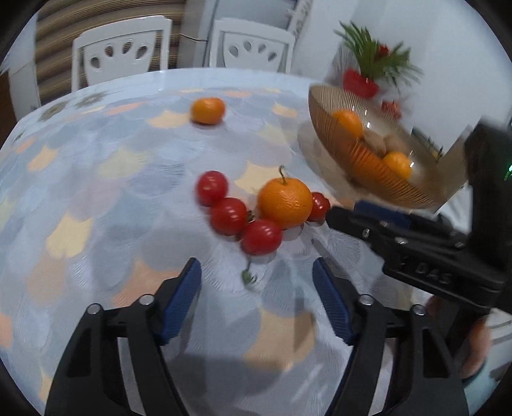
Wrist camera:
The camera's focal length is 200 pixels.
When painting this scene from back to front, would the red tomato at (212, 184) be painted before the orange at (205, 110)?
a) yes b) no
b
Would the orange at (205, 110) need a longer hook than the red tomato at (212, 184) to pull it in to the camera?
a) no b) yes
b
